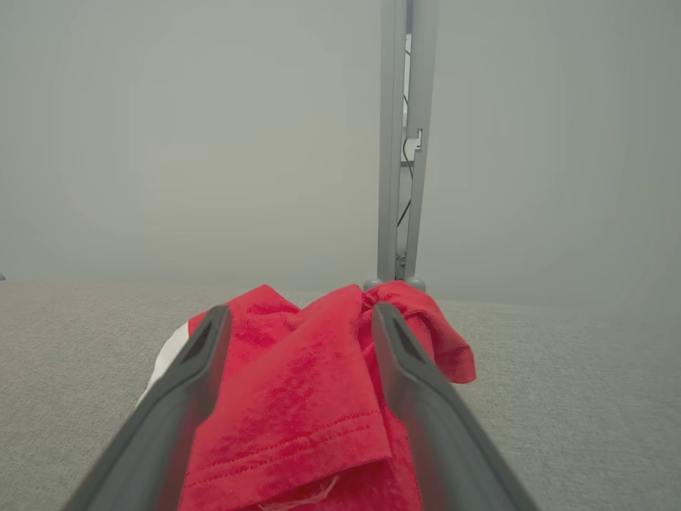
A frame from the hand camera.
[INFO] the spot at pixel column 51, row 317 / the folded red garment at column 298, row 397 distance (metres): 0.35
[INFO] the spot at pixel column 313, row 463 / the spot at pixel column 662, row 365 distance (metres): 0.29
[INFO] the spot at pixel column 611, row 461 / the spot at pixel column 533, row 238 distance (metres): 0.46
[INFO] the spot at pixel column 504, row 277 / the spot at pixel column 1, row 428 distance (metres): 0.68
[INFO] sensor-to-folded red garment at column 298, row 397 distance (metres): 0.14
